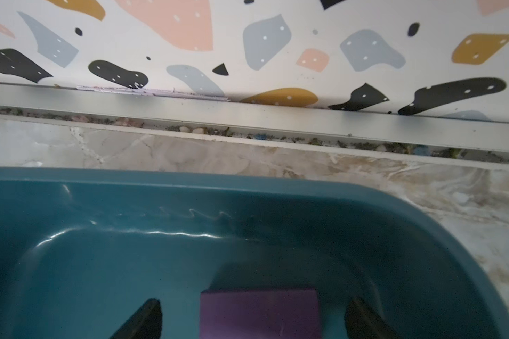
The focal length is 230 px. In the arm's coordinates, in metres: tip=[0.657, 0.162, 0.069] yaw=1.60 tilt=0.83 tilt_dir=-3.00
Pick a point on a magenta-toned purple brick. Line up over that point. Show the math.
Magenta-toned purple brick: pixel (253, 323)
Where the gripper would land: (262, 302)
Offset right in the picture ≈ -0.004 m
Offset up in the picture ≈ -0.009 m
Picture right, in the arm's axes = (cos(yaw), sin(yaw)) = (cos(1.60), sin(1.60)) = (-0.029, 1.000)
Picture up, in the arm's axes = (-sin(yaw), cos(yaw)) = (-1.000, -0.029)
Move = offset right * picture right + offset up * picture up = -0.004 * (-0.029, 1.000) + (-0.009) * (-1.000, -0.029) = (0.009, -0.004) m
Target = tip + move = (0.657, 0.162) + (0.009, -0.004) = (0.666, 0.158) m
Distance to move = sqrt(0.009^2 + (-0.004)^2) = 0.010 m
Lined up already (within 0.02 m)? 0.010 < 0.02, so yes
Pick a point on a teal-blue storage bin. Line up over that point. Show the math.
Teal-blue storage bin: pixel (52, 247)
Where the gripper would land: (262, 302)
Offset right in the picture ≈ -0.134 m
Offset up in the picture ≈ 0.026 m
Picture right, in the arm's axes = (cos(yaw), sin(yaw)) = (cos(1.60), sin(1.60)) = (-0.029, 1.000)
Picture up, in the arm's axes = (-sin(yaw), cos(yaw)) = (-1.000, -0.029)
Move = offset right * picture right + offset up * picture up = -0.134 * (-0.029, 1.000) + 0.026 * (-1.000, -0.029) = (-0.022, -0.135) m
Target = tip + move = (0.657, 0.162) + (-0.022, -0.135) = (0.635, 0.027) m
Distance to move = sqrt((-0.022)^2 + (-0.135)^2) = 0.137 m
Lined up already (within 0.02 m)? 0.137 >= 0.02, so no
